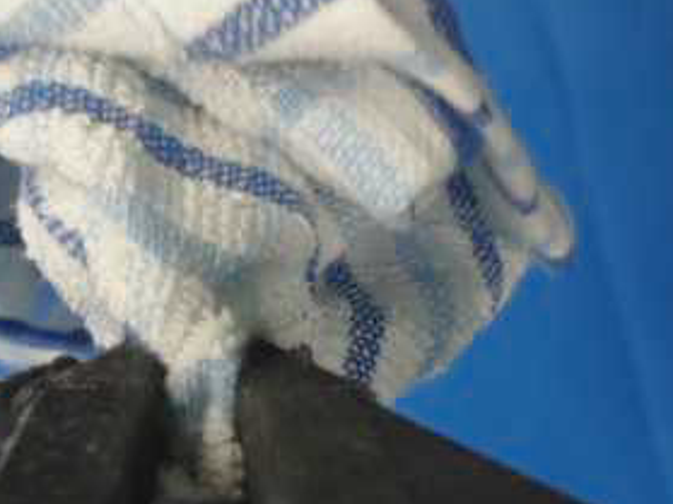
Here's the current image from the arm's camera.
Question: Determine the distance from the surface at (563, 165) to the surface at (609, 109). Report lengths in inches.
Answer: approx. 1.1 in

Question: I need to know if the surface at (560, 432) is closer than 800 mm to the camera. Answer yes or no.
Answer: yes

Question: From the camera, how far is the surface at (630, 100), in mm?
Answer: approx. 536 mm

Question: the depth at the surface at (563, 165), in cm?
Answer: approx. 52.2 cm

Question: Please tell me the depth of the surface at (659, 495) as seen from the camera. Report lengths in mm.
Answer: approx. 471 mm

